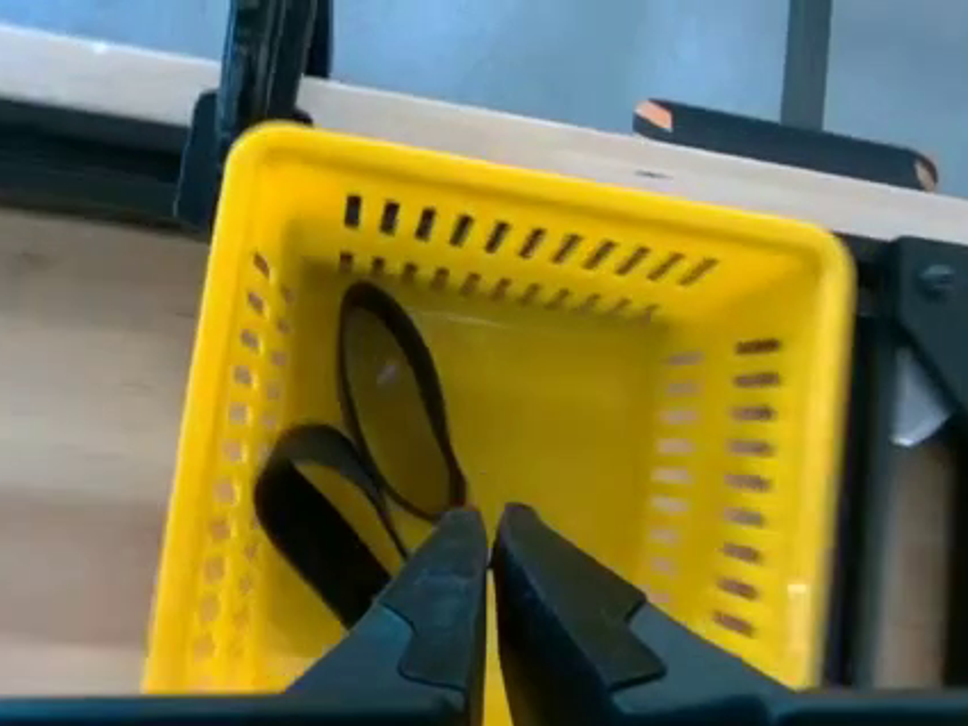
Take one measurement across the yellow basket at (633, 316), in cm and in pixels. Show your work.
True span ≈ 11.6 cm
Edges: (186, 404), (834, 485)
Apparent span = √((834 − 186)² + (485 − 404)²) = 653 px
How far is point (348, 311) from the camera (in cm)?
17.1
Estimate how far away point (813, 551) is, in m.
0.135
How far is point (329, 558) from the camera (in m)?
0.163
